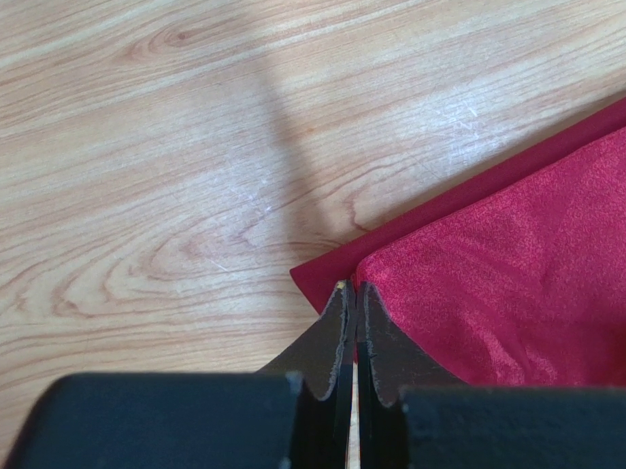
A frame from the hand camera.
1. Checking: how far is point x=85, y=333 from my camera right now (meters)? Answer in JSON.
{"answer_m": 0.179}
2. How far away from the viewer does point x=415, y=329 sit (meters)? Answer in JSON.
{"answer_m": 0.168}
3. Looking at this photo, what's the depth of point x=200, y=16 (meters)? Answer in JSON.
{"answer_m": 0.141}
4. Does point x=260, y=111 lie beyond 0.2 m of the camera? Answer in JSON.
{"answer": false}
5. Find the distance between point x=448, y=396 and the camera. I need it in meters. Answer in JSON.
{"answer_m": 0.031}
